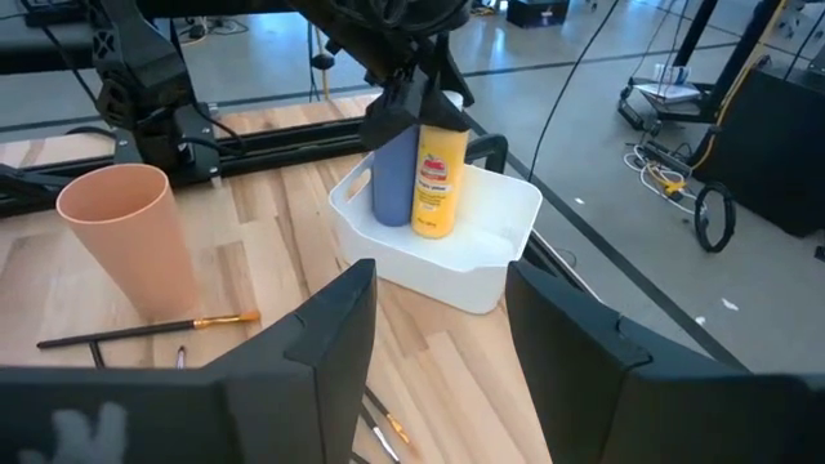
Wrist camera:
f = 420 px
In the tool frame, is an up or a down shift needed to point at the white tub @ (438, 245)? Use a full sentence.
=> In the end effector's frame, pointing straight at the white tub @ (438, 245) requires the gripper to move down.
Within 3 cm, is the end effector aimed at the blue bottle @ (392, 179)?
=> No
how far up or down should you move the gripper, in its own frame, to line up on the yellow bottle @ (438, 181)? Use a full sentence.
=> The up/down move of the end effector in its own frame that lines it up with the yellow bottle @ (438, 181) is 4.4 cm down.
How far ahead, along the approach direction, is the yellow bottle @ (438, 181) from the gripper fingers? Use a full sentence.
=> Ignoring sideways offset, the yellow bottle @ (438, 181) is ahead of the fingertips along the gripper's axis by 32.3 cm.
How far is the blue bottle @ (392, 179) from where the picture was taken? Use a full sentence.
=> The estimated depth of the blue bottle @ (392, 179) from the camera is 44.2 cm.
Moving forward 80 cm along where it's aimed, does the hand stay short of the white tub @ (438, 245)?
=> No
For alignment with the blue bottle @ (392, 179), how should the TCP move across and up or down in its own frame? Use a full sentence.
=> In the gripper frame, pointing the fingers straight at the blue bottle @ (392, 179) calls for a shift of 2.9 cm left and 4.7 cm down.
